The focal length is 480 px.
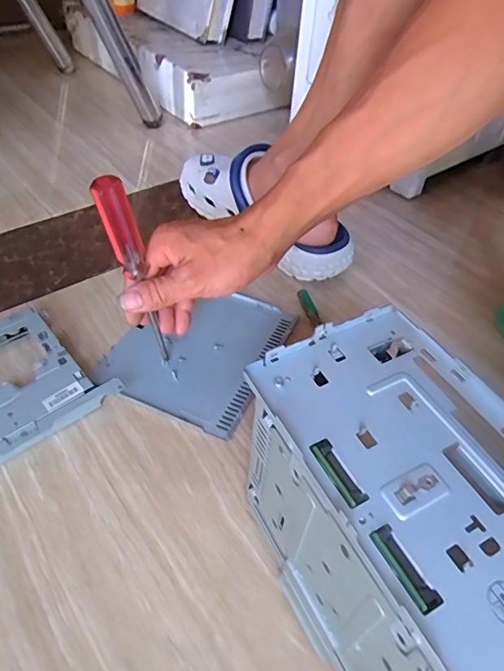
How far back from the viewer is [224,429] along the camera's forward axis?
0.427 meters

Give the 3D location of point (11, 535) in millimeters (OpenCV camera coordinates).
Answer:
(-179, 150, 356)

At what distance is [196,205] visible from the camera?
0.661 metres

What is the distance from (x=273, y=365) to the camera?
26.8 centimetres

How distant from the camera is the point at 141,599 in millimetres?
328

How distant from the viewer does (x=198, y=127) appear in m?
0.884

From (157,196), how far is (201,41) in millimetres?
455

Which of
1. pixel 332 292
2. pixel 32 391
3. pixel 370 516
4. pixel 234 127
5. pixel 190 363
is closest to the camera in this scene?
pixel 370 516

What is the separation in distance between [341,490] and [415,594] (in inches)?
1.97

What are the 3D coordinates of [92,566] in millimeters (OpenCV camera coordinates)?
(-113, 164, 338)

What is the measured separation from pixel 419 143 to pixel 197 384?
10.97 inches

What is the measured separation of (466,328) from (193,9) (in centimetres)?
83.4

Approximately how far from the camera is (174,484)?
0.381m

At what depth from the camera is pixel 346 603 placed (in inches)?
9.56

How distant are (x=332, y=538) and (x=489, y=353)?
0.362 meters

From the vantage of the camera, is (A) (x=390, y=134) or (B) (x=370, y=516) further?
(A) (x=390, y=134)

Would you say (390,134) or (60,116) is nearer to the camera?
(390,134)

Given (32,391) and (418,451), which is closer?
(418,451)

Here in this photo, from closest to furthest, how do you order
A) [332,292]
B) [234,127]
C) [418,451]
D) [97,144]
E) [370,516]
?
[370,516] → [418,451] → [332,292] → [97,144] → [234,127]

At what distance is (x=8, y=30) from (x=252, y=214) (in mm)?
1173

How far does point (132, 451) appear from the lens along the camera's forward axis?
391mm

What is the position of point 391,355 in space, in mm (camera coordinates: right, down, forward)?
(82, 12, 280)

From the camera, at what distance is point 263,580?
1.137 ft
